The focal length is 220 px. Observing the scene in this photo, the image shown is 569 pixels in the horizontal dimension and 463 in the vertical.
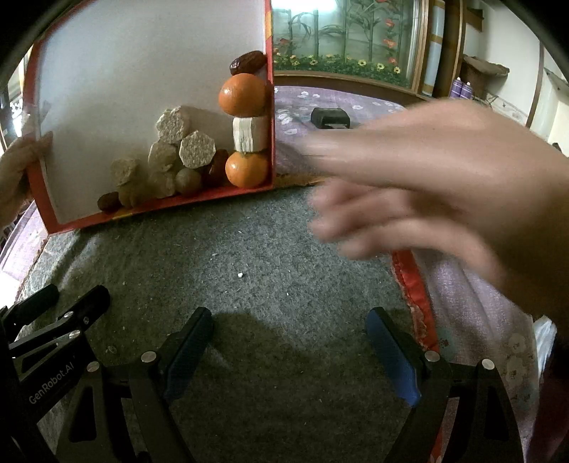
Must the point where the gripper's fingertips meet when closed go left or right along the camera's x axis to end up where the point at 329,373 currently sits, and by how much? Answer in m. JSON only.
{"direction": "right", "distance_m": 0.020}

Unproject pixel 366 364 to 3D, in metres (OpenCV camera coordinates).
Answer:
(0.042, 0.058, 0.098)

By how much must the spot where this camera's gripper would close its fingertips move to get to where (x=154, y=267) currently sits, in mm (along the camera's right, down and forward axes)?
(-95, -27, 7)

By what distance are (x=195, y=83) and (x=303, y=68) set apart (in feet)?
3.840

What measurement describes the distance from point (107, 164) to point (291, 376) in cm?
21.9

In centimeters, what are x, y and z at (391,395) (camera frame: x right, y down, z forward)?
(5.4, 7.3, 8.7)

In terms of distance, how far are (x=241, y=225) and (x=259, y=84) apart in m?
0.104

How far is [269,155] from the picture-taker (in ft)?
0.518

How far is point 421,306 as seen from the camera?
0.114 meters

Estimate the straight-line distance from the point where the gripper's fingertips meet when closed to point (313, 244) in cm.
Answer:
4.8

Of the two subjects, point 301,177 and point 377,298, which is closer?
point 377,298

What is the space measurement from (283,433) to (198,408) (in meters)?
0.044

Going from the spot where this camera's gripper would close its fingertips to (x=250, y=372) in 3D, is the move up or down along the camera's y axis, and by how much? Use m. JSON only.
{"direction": "down", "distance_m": 0.023}

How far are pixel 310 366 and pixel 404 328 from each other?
58mm

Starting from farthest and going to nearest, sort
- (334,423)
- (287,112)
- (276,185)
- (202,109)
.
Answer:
(287,112) > (276,185) > (202,109) > (334,423)

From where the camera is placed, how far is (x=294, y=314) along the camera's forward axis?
11.8 centimetres

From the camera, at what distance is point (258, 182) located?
160 millimetres

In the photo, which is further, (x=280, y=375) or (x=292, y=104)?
(x=292, y=104)

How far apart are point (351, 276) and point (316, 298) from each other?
0.026 m

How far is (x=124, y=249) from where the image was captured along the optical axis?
145 mm

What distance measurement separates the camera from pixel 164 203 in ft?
0.518

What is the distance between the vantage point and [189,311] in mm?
118

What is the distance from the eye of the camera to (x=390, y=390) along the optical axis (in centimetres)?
8.8

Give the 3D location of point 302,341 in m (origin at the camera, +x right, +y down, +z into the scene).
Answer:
(0.008, 0.046, 0.108)

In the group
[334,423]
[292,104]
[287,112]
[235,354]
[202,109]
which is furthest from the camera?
[292,104]

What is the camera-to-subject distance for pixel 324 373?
97 millimetres

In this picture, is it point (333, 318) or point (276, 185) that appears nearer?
point (333, 318)
